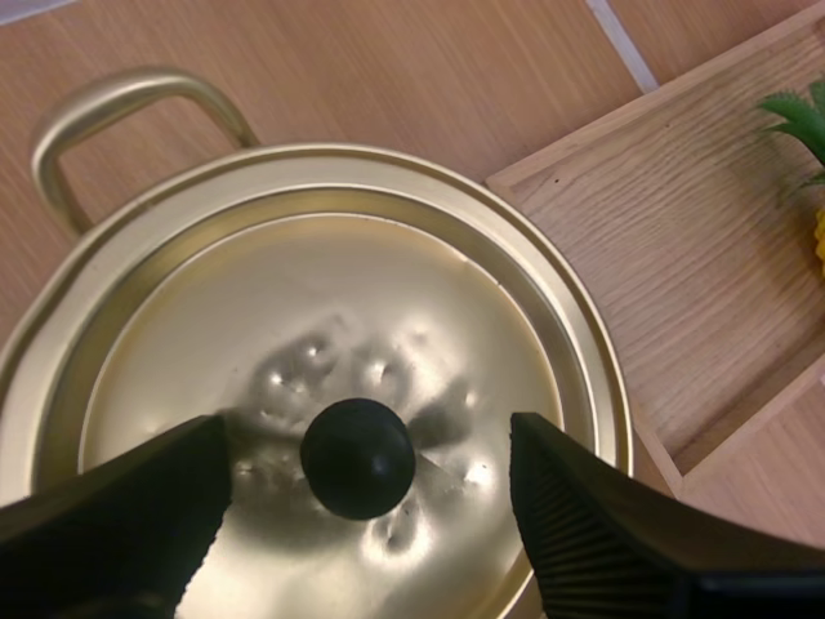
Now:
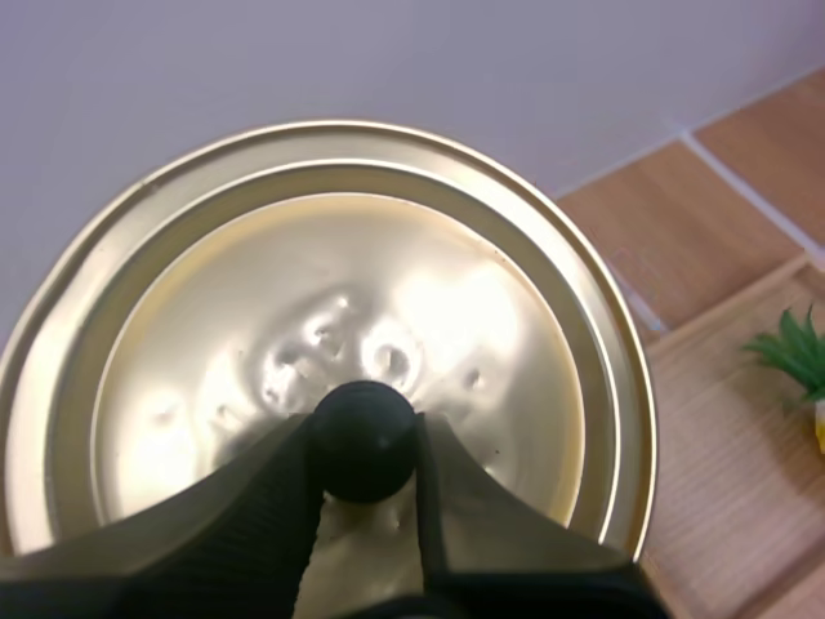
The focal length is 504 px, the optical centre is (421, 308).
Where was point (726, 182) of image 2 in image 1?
out of view
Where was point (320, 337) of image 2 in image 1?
moved
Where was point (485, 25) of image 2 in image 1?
out of view
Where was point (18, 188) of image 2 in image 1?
out of view
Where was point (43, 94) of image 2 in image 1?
out of view
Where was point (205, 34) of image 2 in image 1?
out of view
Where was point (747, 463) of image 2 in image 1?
[731, 261]
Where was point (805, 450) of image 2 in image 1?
[791, 247]
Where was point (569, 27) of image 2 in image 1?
out of view
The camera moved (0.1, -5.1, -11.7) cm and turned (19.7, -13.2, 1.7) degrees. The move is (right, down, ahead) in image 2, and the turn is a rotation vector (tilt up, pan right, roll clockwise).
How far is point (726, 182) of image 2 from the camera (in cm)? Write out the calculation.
Match in image 1: out of view, so can't triangulate
Estimated depth: about 45.0 cm
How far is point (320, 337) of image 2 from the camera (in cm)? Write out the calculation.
Match in image 1: it moved, so can't triangulate
Estimated depth: about 15.0 cm
